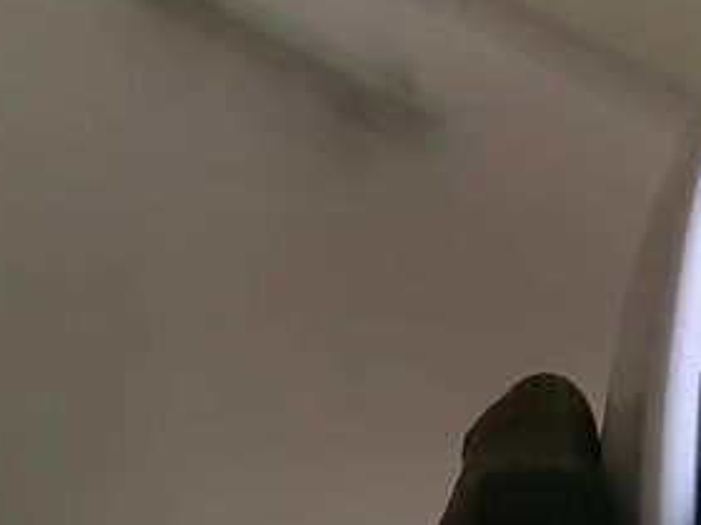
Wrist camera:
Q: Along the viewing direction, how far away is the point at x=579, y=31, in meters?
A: 0.383 meters.
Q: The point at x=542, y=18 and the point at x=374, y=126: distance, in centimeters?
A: 8.6 centimeters.
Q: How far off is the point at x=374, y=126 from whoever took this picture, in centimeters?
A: 43.6 centimeters.
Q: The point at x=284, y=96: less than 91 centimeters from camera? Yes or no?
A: Yes.
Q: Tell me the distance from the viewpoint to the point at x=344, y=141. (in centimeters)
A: 44.4 centimeters.
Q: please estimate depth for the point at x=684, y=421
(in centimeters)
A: 6.9 centimeters.
